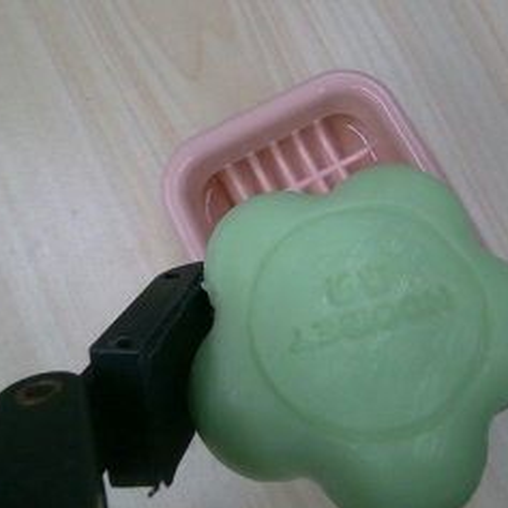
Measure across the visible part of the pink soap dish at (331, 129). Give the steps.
Physical size ≈ 8.3 cm
Opposite edges: (165, 198), (405, 118)
Size in pixels = √((405 − 165)² + (198 − 118)²) = 253 px
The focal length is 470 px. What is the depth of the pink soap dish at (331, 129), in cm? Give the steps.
Depth = focal length × physical size ÷ size in pixels = 470 × 8.3 ÷ 253 = 15.4 cm
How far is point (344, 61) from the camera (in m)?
0.191
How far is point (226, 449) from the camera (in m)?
0.073
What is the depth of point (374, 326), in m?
0.070
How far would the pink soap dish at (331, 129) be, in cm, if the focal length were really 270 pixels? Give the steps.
Depth = focal length × physical size ÷ size in pixels = 270 × 8.3 ÷ 253 = 8.9 cm
